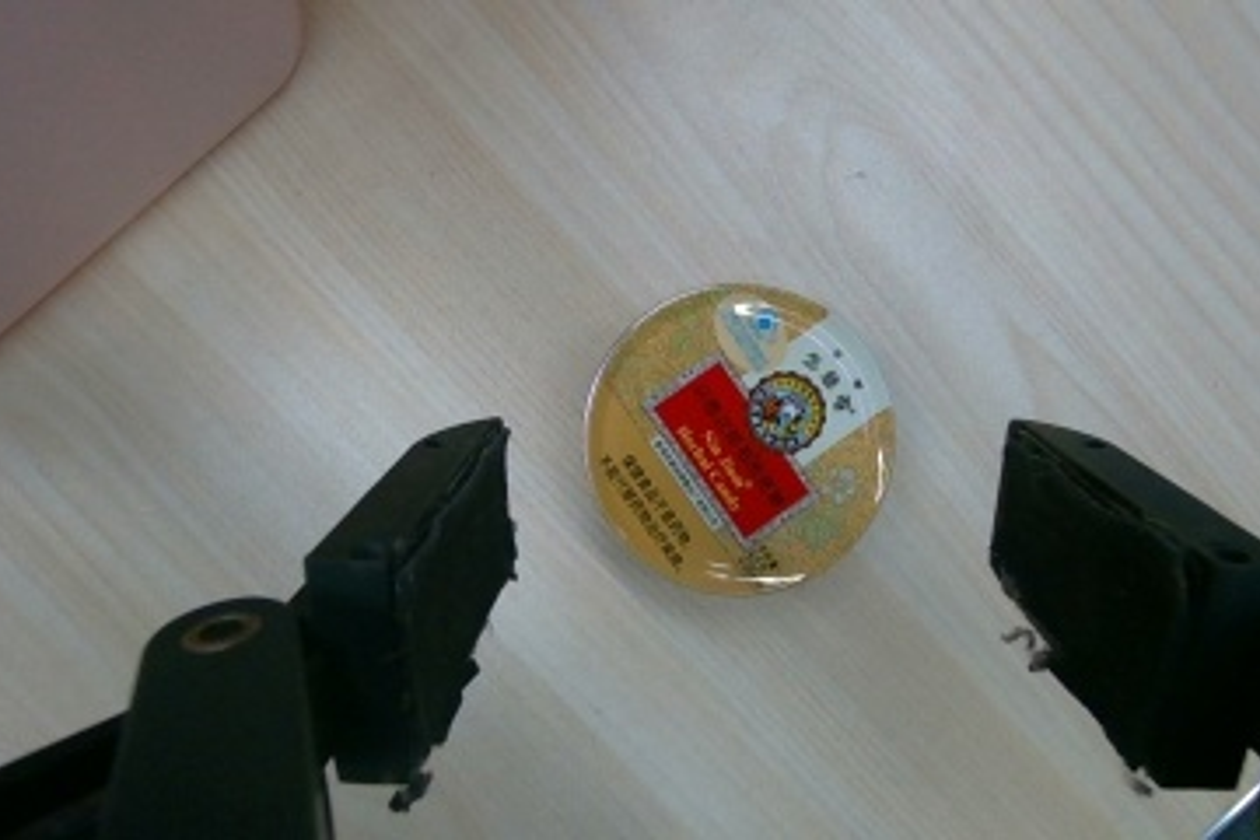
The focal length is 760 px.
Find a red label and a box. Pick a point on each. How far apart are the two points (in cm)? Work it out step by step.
Red label: at (740, 435), depth ≈ 16.9 cm
Box: at (85, 120), depth ≈ 14.8 cm
Offset in the image plane ≈ 14.4 cm
Depth offset = 16.9 − 14.8 = 2.1 cm
Distance = √(offset in the image plane² + depth offset²) = √(14.4² + 2.1²) = 14.6 cm
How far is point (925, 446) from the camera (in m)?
0.20
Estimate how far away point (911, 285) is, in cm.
19.6
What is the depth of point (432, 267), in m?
0.18
